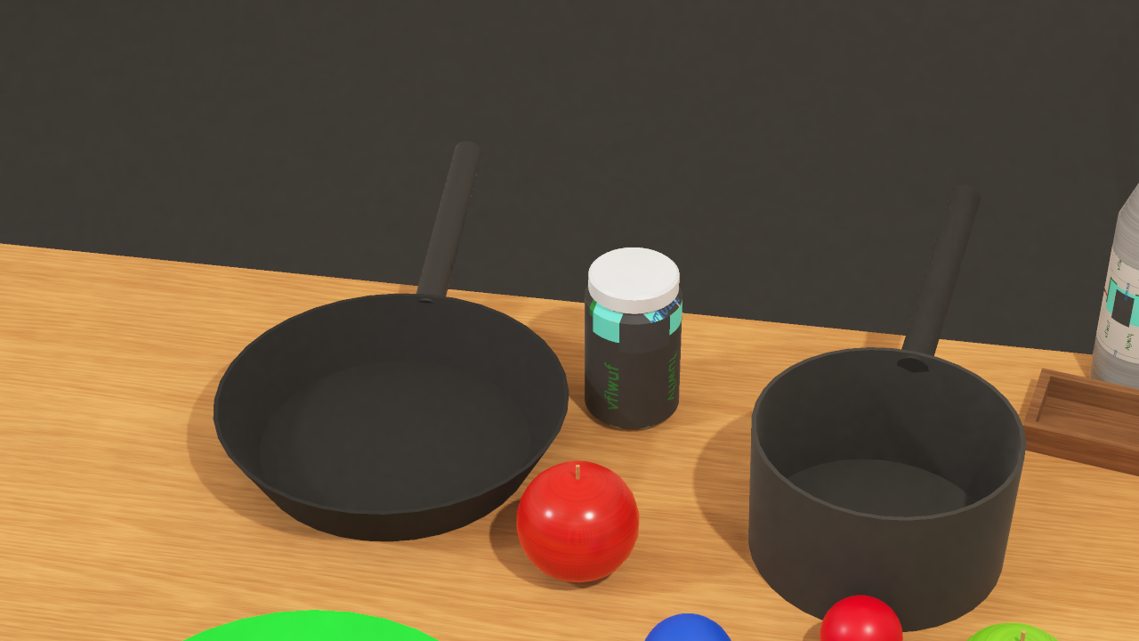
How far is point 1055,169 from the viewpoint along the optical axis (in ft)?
10.603

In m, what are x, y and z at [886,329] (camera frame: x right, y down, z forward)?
(0.445, 0.013, 2.894)

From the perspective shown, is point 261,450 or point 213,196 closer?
point 261,450

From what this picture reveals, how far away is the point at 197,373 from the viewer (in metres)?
1.491

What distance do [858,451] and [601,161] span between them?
1893 mm

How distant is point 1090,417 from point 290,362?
563mm

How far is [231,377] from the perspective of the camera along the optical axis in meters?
1.418

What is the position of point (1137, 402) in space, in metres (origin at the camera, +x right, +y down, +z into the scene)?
(0.395, 0.057, 1.435)

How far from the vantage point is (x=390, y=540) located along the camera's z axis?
4.407 feet

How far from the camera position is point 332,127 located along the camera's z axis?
334.4cm

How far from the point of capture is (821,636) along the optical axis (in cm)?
123.4

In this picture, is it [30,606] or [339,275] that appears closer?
[30,606]

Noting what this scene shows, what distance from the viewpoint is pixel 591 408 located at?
1.439m

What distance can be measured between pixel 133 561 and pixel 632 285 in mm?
372

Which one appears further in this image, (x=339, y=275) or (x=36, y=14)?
(x=36, y=14)

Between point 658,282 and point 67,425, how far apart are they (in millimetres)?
427

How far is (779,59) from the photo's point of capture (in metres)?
3.520
